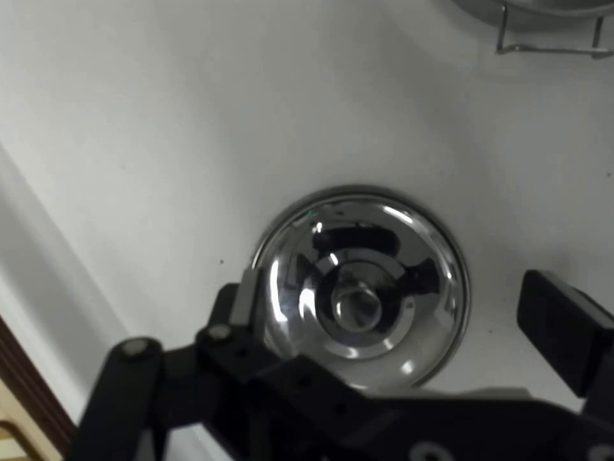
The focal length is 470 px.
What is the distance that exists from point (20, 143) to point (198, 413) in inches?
6.13

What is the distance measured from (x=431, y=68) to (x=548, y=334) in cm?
10.9

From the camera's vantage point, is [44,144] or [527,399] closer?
[527,399]

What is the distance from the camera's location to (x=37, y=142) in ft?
0.66

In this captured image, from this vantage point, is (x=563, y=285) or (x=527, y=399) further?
(x=563, y=285)

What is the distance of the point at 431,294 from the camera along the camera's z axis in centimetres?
19.5

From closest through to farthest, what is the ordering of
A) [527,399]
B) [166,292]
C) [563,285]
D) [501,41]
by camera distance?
[527,399]
[563,285]
[501,41]
[166,292]

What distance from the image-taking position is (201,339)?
112mm

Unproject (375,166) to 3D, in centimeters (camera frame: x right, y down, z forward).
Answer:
(2.8, -2.7, 19.4)

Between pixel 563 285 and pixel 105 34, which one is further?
pixel 105 34

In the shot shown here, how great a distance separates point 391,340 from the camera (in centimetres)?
19.8

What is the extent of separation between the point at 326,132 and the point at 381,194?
34mm

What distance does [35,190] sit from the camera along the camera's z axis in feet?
0.67

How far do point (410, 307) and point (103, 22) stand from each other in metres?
0.17

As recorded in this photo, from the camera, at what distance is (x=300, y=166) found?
0.642 ft

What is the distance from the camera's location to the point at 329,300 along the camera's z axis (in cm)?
19.7

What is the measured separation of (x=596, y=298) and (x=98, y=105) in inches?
8.78

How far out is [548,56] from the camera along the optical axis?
0.18 metres

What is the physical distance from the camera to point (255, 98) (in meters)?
0.19

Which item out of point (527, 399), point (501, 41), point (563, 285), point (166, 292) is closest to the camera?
point (527, 399)

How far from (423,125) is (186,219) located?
0.349ft

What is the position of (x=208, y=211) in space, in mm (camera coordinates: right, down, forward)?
(-42, -8, 200)

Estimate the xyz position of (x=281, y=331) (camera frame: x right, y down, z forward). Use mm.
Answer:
(-11, 43, 200)
